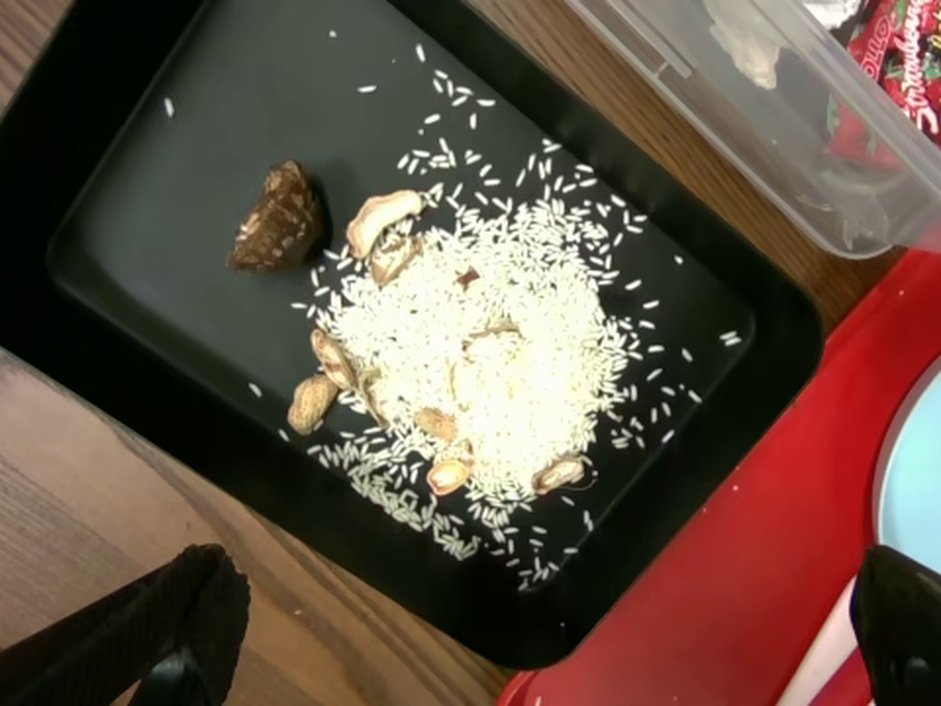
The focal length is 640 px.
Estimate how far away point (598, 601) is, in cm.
25.9
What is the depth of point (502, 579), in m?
0.287
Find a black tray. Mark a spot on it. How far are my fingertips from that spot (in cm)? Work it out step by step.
Where the fingertips would meet: at (543, 581), depth ≈ 9.5 cm
Black tray: at (106, 195), depth ≈ 24.4 cm
Ahead = object depth − fingertip depth = 24.4 − 9.5 = 14.9 cm
Right of the fingertips ≈ -17.0 cm
Down from the fingertips ≈ -9.6 cm
Straight-line distance = √(ahead² + right² + down²) = √(14.9² + (-17.0)² + (-9.6)²) = 24.6 cm
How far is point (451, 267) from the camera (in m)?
0.254
